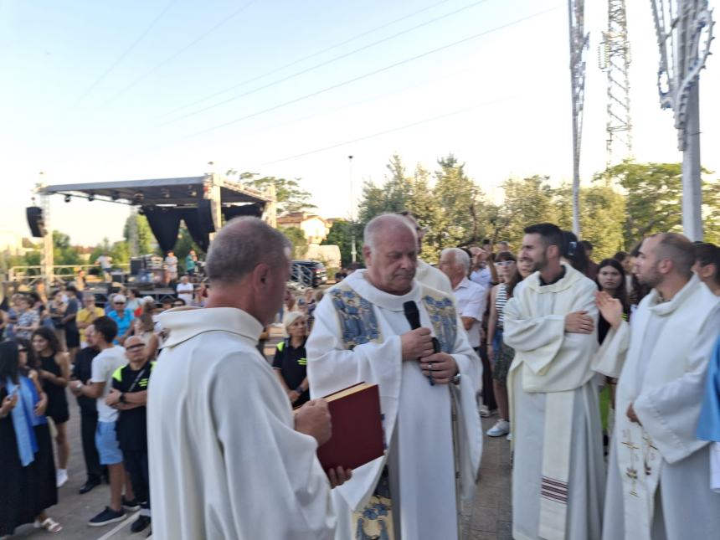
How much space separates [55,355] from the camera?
18.7ft

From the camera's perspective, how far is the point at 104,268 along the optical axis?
2345cm

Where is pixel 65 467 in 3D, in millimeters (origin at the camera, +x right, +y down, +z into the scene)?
(-3199, 2148, 5867)

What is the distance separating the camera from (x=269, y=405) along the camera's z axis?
1.40 metres

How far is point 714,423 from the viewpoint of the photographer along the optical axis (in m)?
2.52

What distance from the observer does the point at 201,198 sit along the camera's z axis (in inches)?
812

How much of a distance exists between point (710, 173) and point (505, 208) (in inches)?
277

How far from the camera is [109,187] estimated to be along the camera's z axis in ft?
65.1

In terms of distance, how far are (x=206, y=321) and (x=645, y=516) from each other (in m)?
2.81

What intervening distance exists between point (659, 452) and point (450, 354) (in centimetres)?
127

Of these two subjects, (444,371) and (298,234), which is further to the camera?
(298,234)

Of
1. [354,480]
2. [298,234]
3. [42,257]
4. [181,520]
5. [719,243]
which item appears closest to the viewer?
[181,520]

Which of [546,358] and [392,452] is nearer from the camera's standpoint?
[392,452]

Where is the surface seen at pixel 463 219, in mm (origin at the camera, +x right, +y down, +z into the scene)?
(3829, -1860, 19984)

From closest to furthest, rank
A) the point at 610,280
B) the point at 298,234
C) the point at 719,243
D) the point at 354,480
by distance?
the point at 354,480 < the point at 610,280 < the point at 719,243 < the point at 298,234

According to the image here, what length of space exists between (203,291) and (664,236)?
12.5 metres

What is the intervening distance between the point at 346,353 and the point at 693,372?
1.80 meters

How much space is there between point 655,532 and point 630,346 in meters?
1.04

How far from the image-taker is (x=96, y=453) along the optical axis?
566cm

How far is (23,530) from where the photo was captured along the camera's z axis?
4.78 metres

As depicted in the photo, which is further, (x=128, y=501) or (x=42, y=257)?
(x=42, y=257)

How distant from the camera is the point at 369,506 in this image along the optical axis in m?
2.69

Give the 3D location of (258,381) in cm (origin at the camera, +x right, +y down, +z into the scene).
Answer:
(-26, 29, 139)
